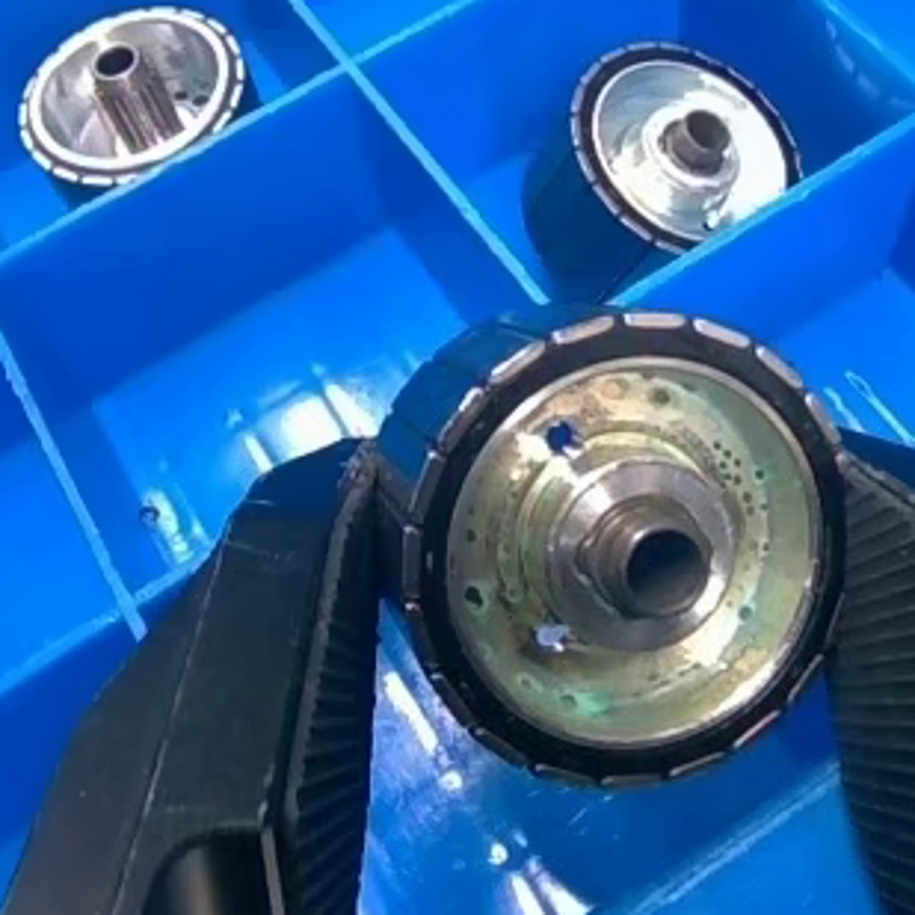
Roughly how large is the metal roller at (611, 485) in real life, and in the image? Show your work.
Physical span ≈ 3.5 cm
Edge pixels: (611, 312), (611, 783)
Apparent span = 783 - 312 = 471 px
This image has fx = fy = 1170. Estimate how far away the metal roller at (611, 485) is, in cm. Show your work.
Depth = focal length * physical span / apparent span = 1170 * 3.5 / 471 = 8.7 cm
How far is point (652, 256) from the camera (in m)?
0.156
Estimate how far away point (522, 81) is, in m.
0.182
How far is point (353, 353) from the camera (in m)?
0.178
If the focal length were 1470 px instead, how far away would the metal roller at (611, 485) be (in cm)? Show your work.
Depth = focal length * physical span / apparent span = 1470 * 3.5 / 471 = 10.9 cm
